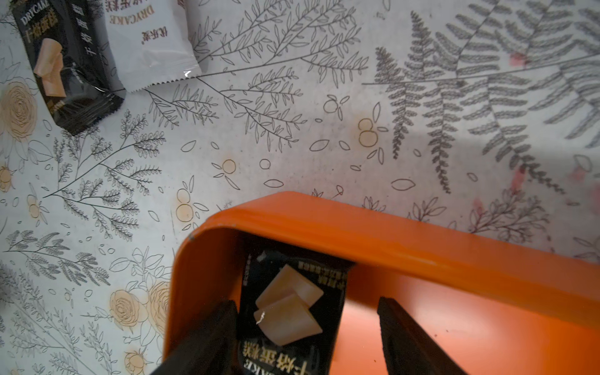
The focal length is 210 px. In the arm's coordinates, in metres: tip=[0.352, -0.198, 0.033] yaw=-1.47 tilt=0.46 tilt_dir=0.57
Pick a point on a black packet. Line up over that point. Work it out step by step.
Black packet: at (303, 357)
Going straight down, the gripper lands at: (304, 308)
Offset right in the image ≈ 0.002 m
Offset up in the image ≈ -0.014 m
Image right, in the arm's axes = (cos(yaw), sin(yaw)) = (cos(-1.47), sin(-1.47)) = (0.101, -0.995)
Image up, in the arm's axes = (-sin(yaw), cos(yaw)) = (0.995, 0.101)
Move = offset right * image right + offset up * image up = 0.002 * (0.101, -0.995) + (-0.014) * (0.995, 0.101) = (-0.014, -0.003) m
New position = tip + move = (0.352, -0.198) + (-0.014, -0.003) = (0.338, -0.201) m
Length of the move = sqrt((-0.014)^2 + (-0.003)^2) = 0.014 m
Lined up to begin with (within 0.02 m)? 0.014 < 0.02, so yes
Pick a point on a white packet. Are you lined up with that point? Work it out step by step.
White packet: at (147, 25)
Going straight down, the gripper lands at: (304, 308)
Offset right in the image ≈ -0.086 m
Offset up in the image ≈ 0.129 m
Image right, in the arm's axes = (cos(yaw), sin(yaw)) = (cos(-1.47), sin(-1.47)) = (0.101, -0.995)
Image up, in the arm's axes = (-sin(yaw), cos(yaw)) = (0.995, 0.101)
Move = offset right * image right + offset up * image up = -0.086 * (0.101, -0.995) + 0.129 * (0.995, 0.101) = (0.120, 0.099) m
New position = tip + move = (0.352, -0.198) + (0.120, 0.099) = (0.472, -0.099) m
Length of the move = sqrt(0.120^2 + 0.099^2) = 0.156 m
Lined up (within 0.02 m)? 0.156 >= 0.02, so no
